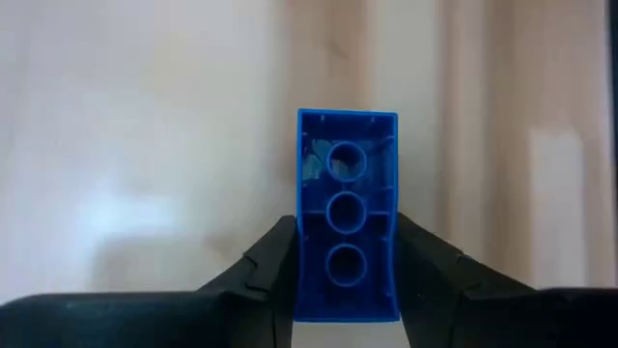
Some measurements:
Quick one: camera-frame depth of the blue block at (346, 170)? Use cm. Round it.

11 centimetres.

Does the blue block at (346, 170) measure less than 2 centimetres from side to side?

nope

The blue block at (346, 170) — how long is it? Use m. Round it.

Maybe 0.07 metres.

